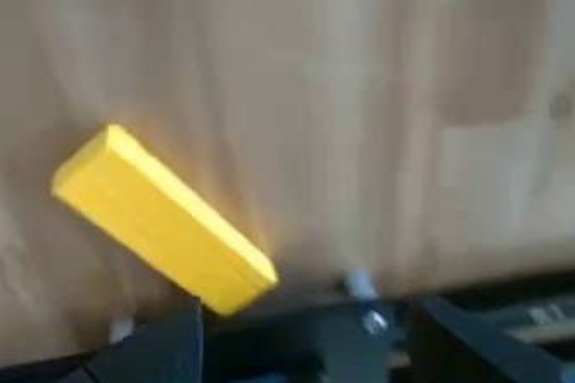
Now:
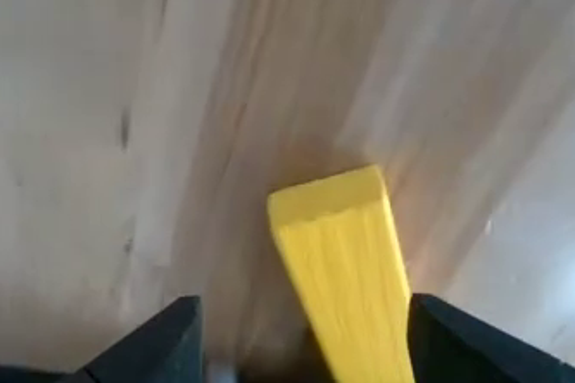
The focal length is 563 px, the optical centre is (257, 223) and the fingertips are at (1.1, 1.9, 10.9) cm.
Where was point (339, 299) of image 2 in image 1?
[137, 227]
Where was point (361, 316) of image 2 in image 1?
[163, 235]
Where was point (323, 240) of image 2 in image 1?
[91, 187]
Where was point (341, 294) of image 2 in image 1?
[135, 223]
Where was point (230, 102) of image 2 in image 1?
out of view
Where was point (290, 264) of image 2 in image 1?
[85, 212]
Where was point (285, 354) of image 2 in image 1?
[159, 291]
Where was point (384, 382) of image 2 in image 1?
[228, 283]
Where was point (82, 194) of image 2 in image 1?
out of view
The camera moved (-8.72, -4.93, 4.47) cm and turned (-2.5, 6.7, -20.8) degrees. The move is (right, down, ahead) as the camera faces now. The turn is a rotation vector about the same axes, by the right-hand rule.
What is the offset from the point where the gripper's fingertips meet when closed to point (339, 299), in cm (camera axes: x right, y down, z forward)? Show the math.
Same point in image 1: (137, 227)
Lens distortion: small
Without the rotation = (137, 227) rotated by (2.5, -6.7, 20.8) degrees = (78, 146)
Disparity in x = 78 - 339 = -261 px
Pixels from centre = 78 - 257 = -179 px
Depth = (focal length * move right - pixels from centre * move ahead) / disparity = (563 * (-8.72) - (-179) * 4.47) / (-261) = (-4909.36 - (-800.13)) / (-261) = -4109.23 / (-261) = 15.7 cm
Right of the camera = (x - centre x) * depth / focal length = (339 - 257) * 15.7 / 563 = 2.3 cm
Down from the camera = (y - centre y) * depth / focal length = (299 - 223) * 15.7 / 563 = 2.1 cm
Offset = (right, down, depth) - fingertips = (2.3, 2.1, 15.7) - (1.1, 1.9, 10.9) = (1.2, 0.2, 4.8) cm
Would closing now pinch that exact spot? no
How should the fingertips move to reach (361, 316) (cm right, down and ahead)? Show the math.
Same point in image 1: (163, 235)
Lens distortion: small
Without the rotation = (163, 235) rotated by (2.5, -6.7, 20.8) degrees = (101, 164)
Disparity in x = 101 - 361 = -260 px
Pixels from centre = 101 - 257 = -156 px
Depth = (focal length * move right - pixels from centre * move ahead) / disparity = (563 * (-8.72) - (-156) * 4.47) / (-260) = (-4909.36 - (-697.32)) / (-260) = -4212.04 / (-260) = 16.2 cm
Right of the camera = (x - centre x) * depth / focal length = (361 - 257) * 16.2 / 563 = 3.0 cm
Down from the camera = (y - centre y) * depth / focal length = (316 - 223) * 16.2 / 563 = 2.7 cm
Offset = (right, down, depth) - fingertips = (3.0, 2.7, 16.2) - (1.1, 1.9, 10.9) = (1.9, 0.8, 5.3) cm
Would closing now pinch that exact spot? no
